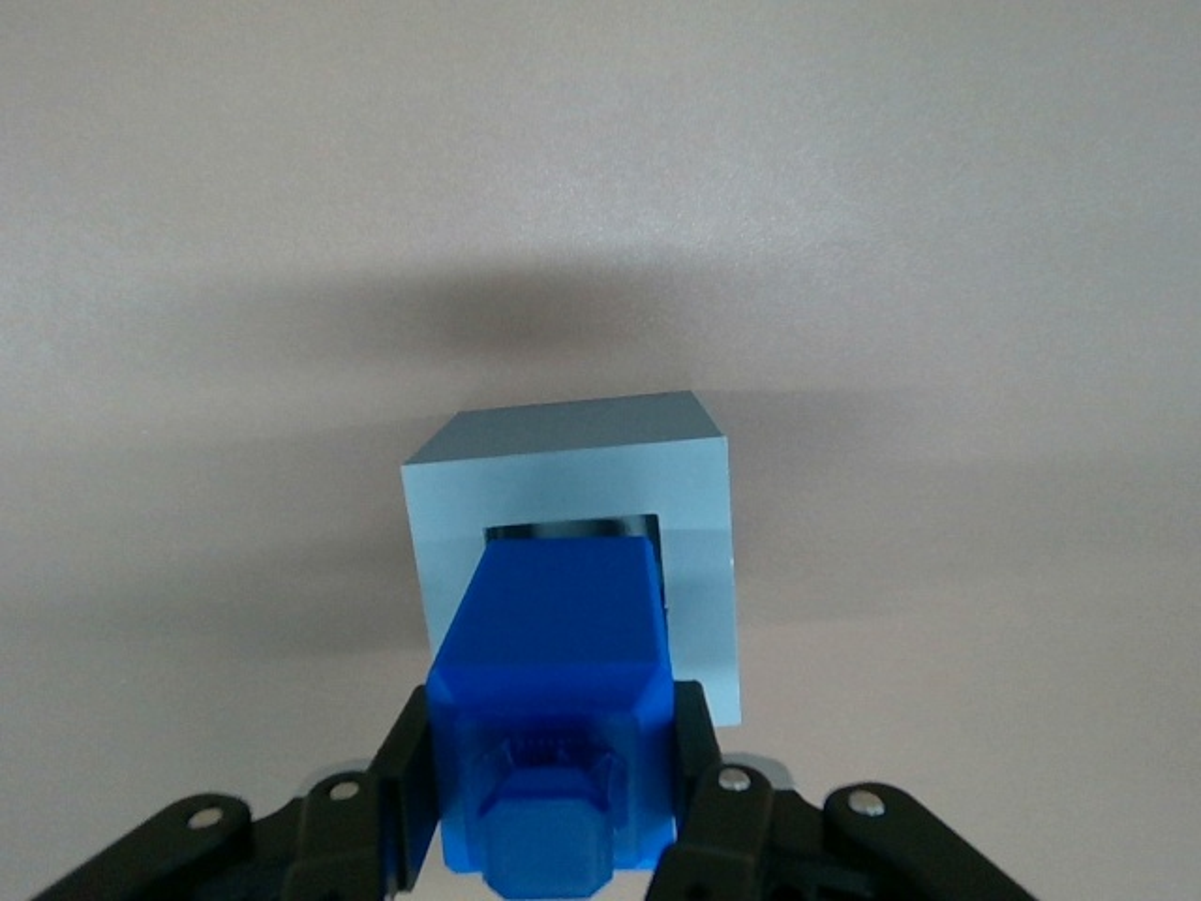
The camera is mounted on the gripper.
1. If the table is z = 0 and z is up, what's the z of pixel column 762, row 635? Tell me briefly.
Measured up from the table, pixel column 762, row 635 is at 0.0 inches.
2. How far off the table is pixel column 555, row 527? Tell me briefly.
Relative to the table, the height of pixel column 555, row 527 is 2.9 inches.
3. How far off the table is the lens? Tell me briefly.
The camera is 10.7 inches above the table.
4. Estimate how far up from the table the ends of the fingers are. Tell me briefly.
To bring its tips level with the table, the hand must descend 5.2 inches.
